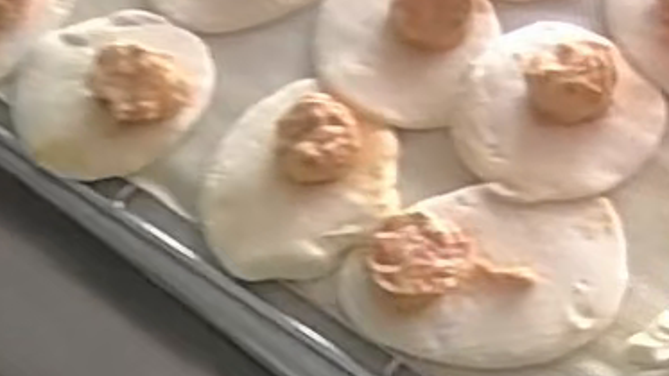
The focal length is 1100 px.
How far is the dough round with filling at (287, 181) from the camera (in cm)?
50.0
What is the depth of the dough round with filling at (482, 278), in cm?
47.9
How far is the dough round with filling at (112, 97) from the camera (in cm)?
53.1
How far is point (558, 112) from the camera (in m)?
0.503
